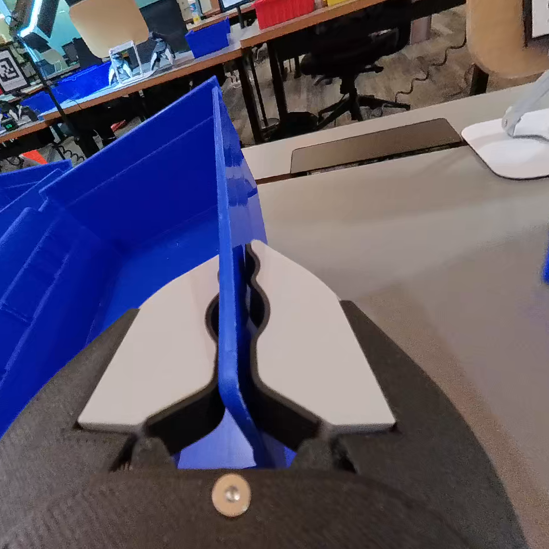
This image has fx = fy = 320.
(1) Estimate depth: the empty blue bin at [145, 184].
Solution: Roughly 31.5 centimetres.
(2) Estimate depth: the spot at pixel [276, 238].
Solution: Roughly 43.3 centimetres.
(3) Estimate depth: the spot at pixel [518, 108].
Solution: Roughly 43.9 centimetres.
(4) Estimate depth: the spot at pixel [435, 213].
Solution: Roughly 40.2 centimetres.
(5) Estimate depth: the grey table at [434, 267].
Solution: Roughly 34.3 centimetres.
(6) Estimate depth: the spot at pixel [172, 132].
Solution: Roughly 28.8 centimetres.
